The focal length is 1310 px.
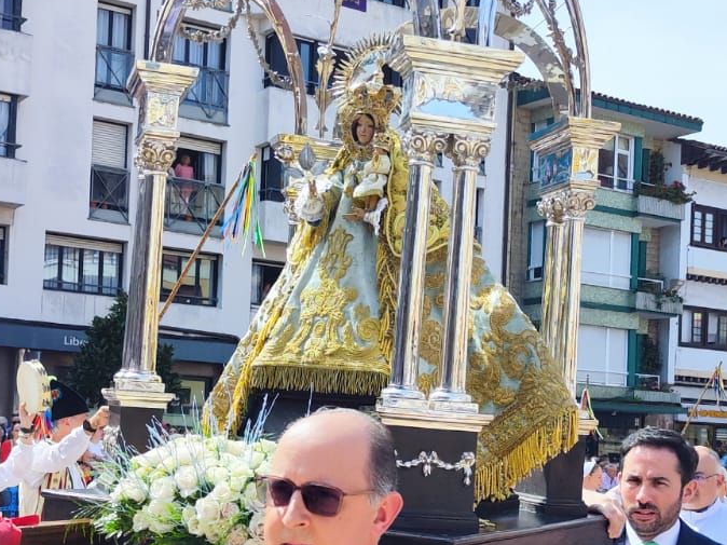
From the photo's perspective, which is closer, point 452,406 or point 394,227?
point 452,406

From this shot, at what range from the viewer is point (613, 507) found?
500cm

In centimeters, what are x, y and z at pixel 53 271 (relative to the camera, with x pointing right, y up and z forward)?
(-716, 1, 3039)

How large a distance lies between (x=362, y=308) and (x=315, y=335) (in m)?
0.30

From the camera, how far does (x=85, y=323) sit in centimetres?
3036

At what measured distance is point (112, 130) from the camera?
31.5 m

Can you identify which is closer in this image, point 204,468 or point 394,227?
point 204,468

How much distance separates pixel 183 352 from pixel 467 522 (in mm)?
25913

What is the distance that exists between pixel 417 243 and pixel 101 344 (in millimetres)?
21280

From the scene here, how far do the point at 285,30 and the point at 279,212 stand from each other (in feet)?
77.0

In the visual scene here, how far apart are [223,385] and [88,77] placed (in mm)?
24637

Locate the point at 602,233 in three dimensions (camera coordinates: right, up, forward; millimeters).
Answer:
(7273, 1147, 40364)

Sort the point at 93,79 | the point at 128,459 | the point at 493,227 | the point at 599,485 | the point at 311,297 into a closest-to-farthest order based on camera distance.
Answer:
the point at 128,459 → the point at 311,297 → the point at 599,485 → the point at 93,79 → the point at 493,227

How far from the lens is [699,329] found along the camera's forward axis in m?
42.9

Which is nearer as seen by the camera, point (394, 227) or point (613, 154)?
point (394, 227)

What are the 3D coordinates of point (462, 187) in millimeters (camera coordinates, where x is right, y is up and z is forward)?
(473, 402, 6377)

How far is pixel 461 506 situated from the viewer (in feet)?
18.9

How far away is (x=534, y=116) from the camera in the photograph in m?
38.6

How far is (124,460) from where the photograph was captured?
17.8ft

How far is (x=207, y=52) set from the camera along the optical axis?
32454 millimetres

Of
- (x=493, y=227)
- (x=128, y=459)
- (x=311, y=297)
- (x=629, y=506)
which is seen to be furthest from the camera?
(x=493, y=227)

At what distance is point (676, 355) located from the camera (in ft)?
137

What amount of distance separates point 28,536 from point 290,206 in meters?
3.93
